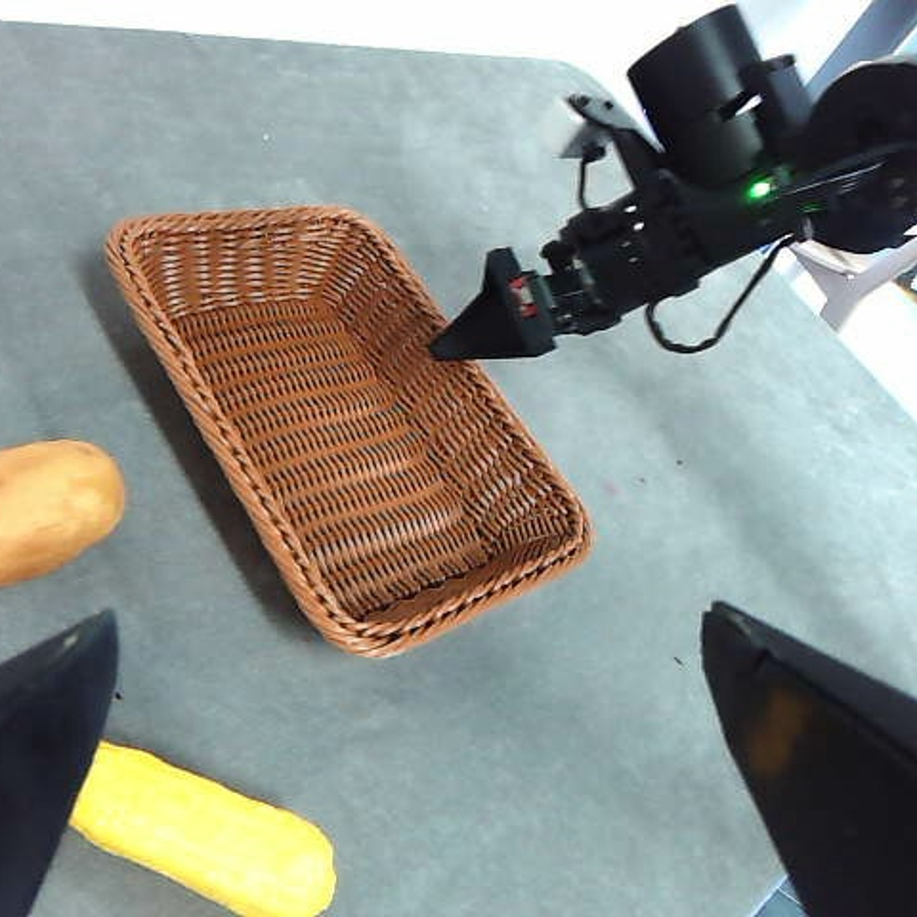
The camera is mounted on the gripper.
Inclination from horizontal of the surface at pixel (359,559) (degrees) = 1
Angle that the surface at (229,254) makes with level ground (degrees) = 77
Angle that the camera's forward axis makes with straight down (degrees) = 47
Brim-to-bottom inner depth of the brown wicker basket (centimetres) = 5.8
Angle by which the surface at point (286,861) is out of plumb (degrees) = 89
